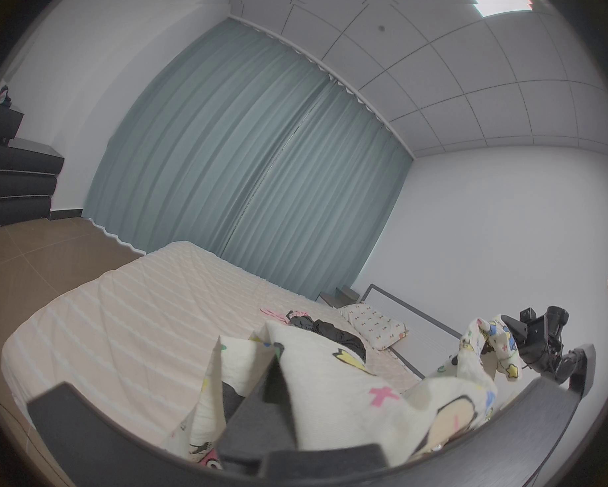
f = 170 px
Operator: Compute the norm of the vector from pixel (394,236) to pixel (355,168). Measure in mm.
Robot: The distance is about 986 mm.
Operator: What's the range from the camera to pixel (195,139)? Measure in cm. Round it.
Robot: It's 130 cm away.
